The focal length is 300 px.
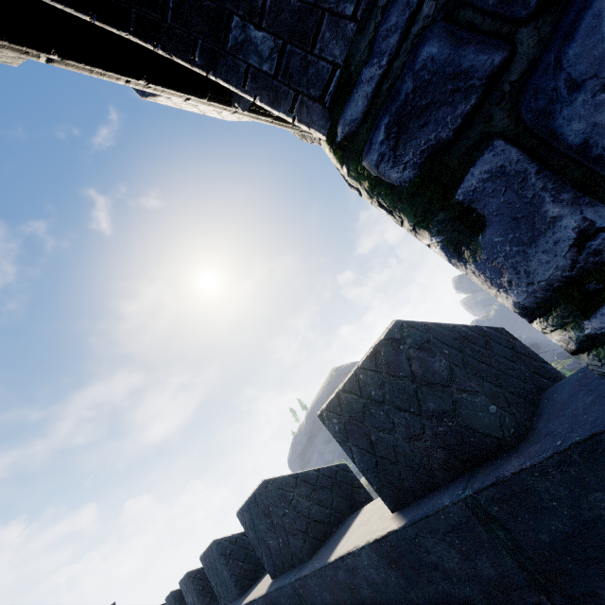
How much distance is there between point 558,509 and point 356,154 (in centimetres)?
193

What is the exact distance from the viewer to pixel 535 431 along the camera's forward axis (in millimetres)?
1685

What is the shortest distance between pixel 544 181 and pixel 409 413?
1.65 metres

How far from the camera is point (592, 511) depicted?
1.31 metres

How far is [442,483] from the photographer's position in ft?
6.85

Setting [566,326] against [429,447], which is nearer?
[566,326]

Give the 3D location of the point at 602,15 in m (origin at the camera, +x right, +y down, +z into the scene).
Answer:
(0.87, -0.83, 0.88)

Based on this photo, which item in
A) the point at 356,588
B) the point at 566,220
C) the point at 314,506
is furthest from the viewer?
the point at 314,506

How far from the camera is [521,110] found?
1.04 m

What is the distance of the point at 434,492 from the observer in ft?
7.00

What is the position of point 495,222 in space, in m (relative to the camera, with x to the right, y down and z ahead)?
(0.74, -0.31, 1.16)

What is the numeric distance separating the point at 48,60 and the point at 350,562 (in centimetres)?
454

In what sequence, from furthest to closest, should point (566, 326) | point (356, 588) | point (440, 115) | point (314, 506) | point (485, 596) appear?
point (314, 506) > point (356, 588) > point (485, 596) > point (440, 115) > point (566, 326)

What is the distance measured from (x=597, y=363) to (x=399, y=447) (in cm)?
152

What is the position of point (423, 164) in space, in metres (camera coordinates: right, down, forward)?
(0.52, -0.59, 1.29)

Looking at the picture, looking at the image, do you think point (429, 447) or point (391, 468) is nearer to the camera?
point (429, 447)

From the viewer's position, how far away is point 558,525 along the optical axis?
141 cm

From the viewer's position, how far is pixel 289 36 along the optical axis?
1.56 m

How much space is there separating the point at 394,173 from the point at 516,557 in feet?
6.72

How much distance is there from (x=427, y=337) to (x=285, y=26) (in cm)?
197

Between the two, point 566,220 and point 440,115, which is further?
point 440,115

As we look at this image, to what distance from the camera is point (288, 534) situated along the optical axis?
3.64 metres

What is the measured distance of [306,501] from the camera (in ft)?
12.7
